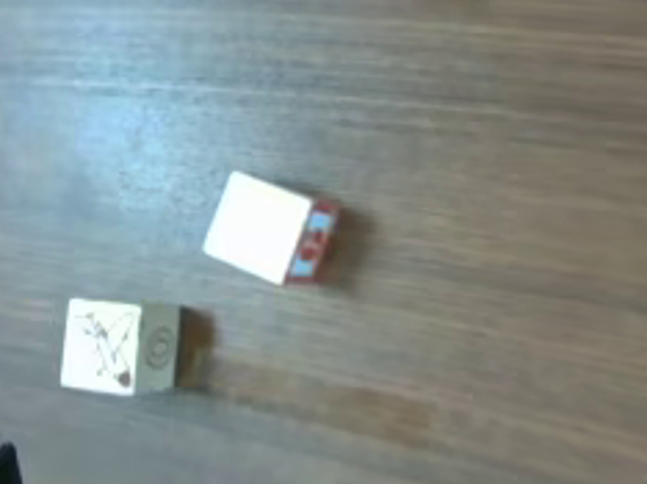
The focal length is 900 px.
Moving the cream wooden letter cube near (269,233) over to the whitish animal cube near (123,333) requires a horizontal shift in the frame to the left.
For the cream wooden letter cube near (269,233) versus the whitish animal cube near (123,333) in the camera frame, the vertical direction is up.
